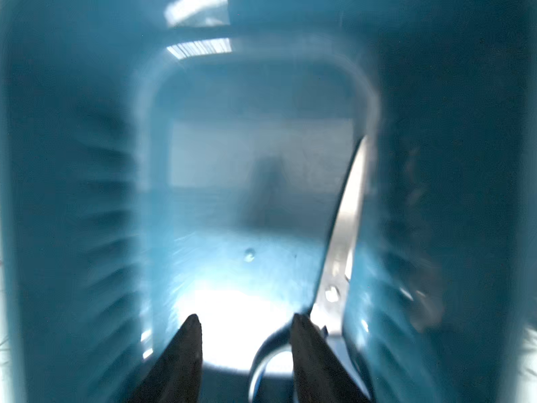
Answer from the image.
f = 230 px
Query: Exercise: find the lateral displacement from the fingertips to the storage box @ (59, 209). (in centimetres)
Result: 7.7 centimetres left
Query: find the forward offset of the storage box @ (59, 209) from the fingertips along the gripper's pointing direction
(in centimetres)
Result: roughly 1.6 centimetres
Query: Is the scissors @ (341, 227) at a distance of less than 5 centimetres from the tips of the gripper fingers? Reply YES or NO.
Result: NO
